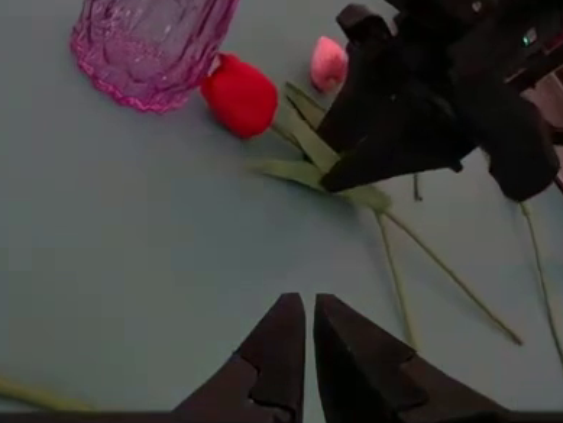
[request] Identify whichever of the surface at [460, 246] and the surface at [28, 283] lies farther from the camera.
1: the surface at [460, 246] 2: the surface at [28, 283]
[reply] 1: the surface at [460, 246]
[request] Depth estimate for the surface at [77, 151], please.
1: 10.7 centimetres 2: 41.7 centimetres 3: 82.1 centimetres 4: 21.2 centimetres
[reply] 4: 21.2 centimetres
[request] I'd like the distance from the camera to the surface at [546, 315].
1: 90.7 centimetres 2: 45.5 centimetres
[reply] 2: 45.5 centimetres
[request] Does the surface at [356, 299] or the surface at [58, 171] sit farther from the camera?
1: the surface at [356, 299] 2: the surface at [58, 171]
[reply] 1: the surface at [356, 299]
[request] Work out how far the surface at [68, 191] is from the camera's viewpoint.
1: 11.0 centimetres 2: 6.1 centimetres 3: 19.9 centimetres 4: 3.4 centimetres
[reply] 3: 19.9 centimetres
